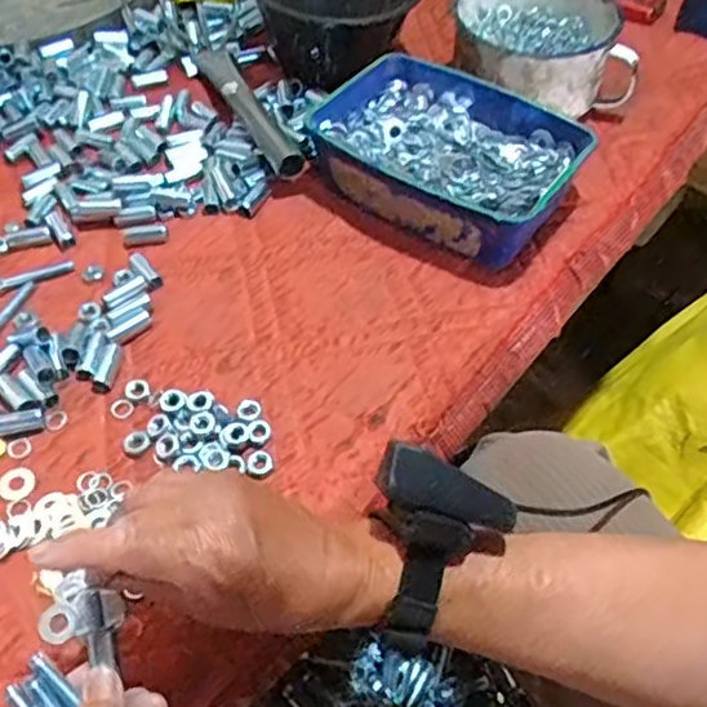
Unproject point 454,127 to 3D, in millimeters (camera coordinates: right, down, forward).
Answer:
(88, -198, 653)

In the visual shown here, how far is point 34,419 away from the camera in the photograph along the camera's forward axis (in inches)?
19.26

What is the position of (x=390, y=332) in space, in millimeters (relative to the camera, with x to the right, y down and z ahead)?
(27, -16, 546)

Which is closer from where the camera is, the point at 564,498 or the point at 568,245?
the point at 564,498

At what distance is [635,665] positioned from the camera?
381 mm

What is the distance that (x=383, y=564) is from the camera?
381 mm

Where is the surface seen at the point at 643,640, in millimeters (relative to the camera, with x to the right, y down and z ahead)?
(148, 146, 381)

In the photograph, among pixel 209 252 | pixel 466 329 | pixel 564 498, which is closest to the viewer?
pixel 564 498

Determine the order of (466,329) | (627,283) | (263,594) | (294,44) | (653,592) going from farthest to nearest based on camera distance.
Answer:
(627,283)
(294,44)
(466,329)
(653,592)
(263,594)

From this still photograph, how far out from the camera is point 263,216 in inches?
24.18

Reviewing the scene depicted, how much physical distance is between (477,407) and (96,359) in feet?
0.887

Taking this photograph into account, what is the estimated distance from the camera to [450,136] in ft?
2.134

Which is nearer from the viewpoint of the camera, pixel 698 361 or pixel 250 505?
pixel 250 505

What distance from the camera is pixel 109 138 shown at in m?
0.660

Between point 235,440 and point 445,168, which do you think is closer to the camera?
point 235,440

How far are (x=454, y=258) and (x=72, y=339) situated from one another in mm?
291

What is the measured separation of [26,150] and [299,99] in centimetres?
24.5

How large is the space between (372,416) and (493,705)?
0.261 metres

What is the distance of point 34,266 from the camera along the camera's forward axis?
22.88 inches

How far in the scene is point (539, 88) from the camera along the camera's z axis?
2.120 ft

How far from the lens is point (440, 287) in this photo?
56.9cm

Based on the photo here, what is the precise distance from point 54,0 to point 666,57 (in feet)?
2.016

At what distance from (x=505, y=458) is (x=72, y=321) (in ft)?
1.051
